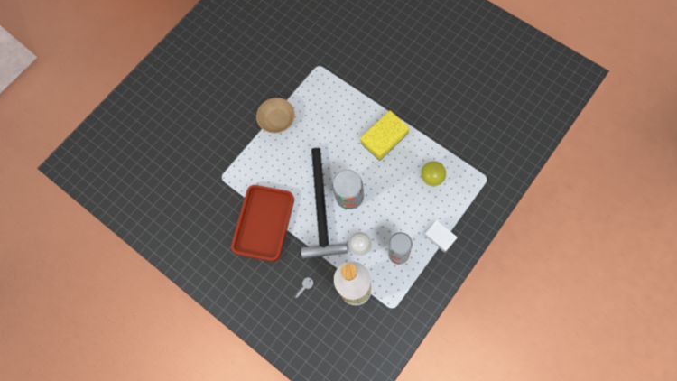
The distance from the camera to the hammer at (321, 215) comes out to 1.32 m.
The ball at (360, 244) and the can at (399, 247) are 0.12 m apart.
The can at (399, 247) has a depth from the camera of 1.17 m.
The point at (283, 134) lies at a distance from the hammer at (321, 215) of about 0.25 m.
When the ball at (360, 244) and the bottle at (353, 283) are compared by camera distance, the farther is the ball.
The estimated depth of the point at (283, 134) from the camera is 1.42 m.
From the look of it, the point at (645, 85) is 2.23 m from the camera.
